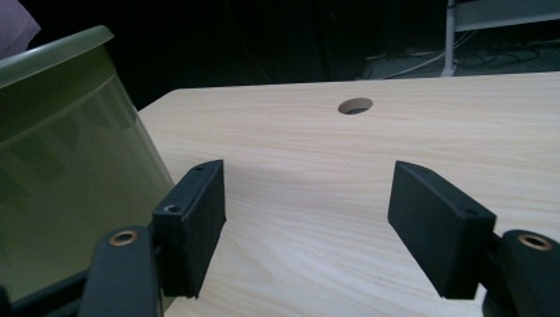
Input: Depth comparison between the surface at (251,105) and the surface at (453,219): which is farther?
Output: surface at (251,105)
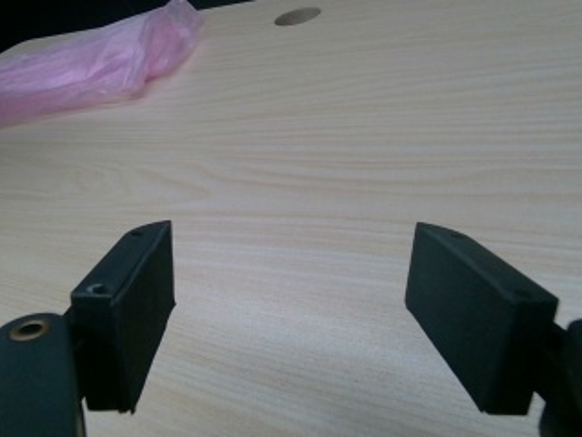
Input: Depth comparison between the surface at (530,224) and the surface at (459,261): which is farther?
Output: surface at (530,224)
